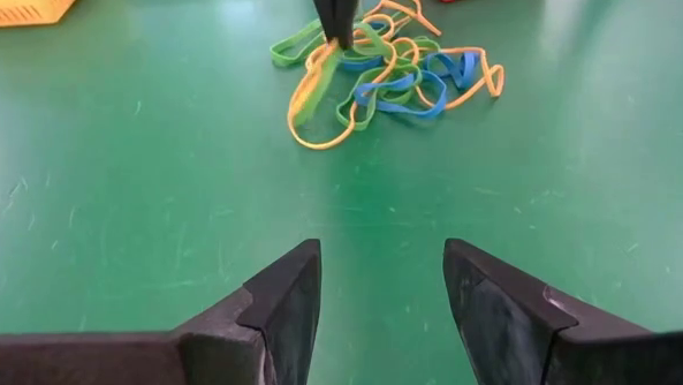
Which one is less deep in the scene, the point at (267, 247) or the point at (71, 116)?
point at (267, 247)
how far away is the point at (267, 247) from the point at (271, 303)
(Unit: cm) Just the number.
12.6
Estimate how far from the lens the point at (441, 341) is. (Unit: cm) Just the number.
15.7
